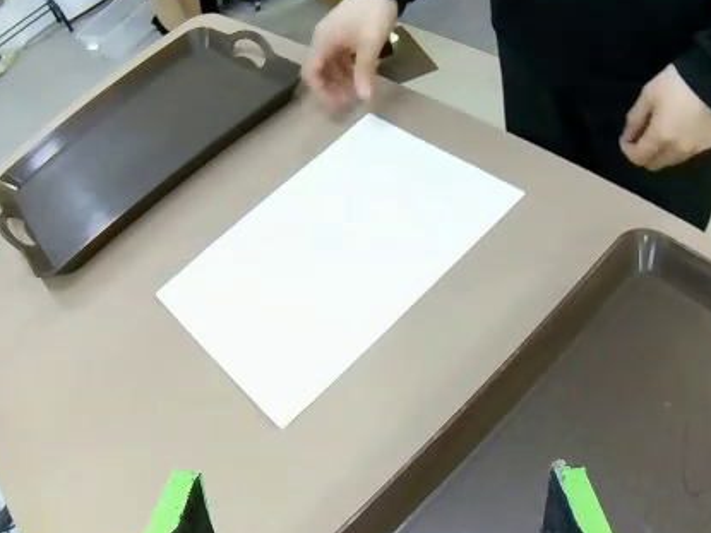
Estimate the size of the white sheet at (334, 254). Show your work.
True span ≈ 29.3 cm
Opposite edges: (217, 363), (444, 153)
Apparent span = √((444 - 217)² + (363 - 153)²) = 309 px
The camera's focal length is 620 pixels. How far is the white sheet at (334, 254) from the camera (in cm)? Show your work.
Distance from the camera = focal length × true span / apparent span = 620 × 29.3 / 309 = 58.8 cm
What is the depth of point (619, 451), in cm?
39.1
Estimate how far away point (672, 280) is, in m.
0.45
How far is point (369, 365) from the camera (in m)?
0.48
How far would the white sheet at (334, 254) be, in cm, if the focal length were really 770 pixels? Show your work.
Distance from the camera = focal length × true span / apparent span = 770 × 29.3 / 309 = 73.0 cm
